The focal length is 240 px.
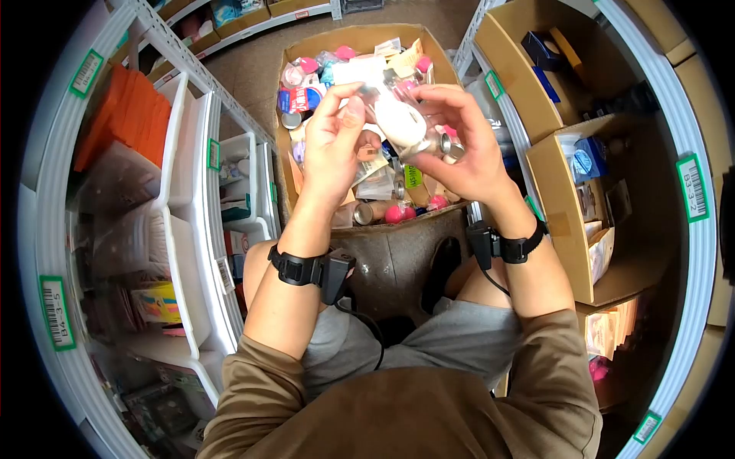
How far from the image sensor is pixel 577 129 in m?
0.266

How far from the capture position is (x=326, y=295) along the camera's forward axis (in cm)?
27.8

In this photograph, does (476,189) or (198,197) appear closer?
(476,189)

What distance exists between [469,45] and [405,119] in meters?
0.511

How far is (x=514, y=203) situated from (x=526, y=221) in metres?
0.034

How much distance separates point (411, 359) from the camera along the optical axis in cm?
41.5

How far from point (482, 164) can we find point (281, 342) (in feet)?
1.050

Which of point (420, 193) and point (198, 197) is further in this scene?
point (420, 193)

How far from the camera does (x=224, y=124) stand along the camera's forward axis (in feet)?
2.801

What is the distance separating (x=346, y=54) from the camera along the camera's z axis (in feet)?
1.795

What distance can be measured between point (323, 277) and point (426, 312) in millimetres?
652

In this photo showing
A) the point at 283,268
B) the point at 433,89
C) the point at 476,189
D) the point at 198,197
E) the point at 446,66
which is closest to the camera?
the point at 433,89

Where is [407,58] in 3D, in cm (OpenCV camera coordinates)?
(7.5, -46.5, 53.0)

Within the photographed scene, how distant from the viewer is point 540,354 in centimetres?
22.0

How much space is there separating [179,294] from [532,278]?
52.5 centimetres

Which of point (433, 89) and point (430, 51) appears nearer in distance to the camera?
point (433, 89)

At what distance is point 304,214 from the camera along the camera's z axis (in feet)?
0.806

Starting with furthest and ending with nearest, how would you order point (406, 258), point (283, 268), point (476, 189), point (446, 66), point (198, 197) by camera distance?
point (406, 258) → point (446, 66) → point (198, 197) → point (283, 268) → point (476, 189)

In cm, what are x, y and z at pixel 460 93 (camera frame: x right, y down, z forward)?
(7.1, -11.8, 17.6)

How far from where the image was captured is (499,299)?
348 millimetres

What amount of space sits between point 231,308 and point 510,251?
0.491m

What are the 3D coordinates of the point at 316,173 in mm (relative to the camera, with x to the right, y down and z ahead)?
(-63, -52, 223)

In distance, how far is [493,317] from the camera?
35.0 cm
